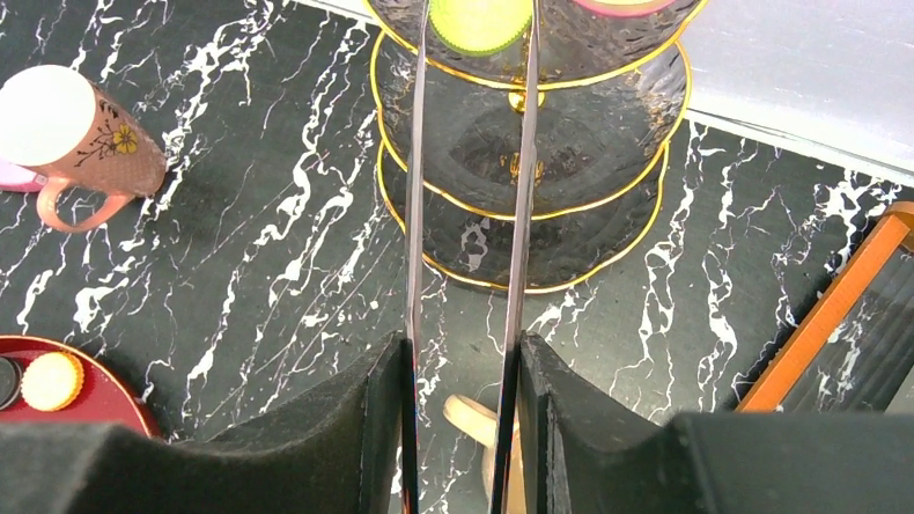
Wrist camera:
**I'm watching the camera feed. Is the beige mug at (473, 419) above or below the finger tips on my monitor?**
Below.

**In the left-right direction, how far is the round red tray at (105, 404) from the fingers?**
312 millimetres to the left.

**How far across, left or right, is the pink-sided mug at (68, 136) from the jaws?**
296 millimetres to the left.

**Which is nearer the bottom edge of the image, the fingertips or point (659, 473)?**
Point (659, 473).

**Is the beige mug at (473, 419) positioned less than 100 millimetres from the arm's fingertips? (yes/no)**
No.

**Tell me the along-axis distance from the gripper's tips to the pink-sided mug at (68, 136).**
~238 millimetres.

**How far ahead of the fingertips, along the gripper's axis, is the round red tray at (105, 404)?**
~112 millimetres.

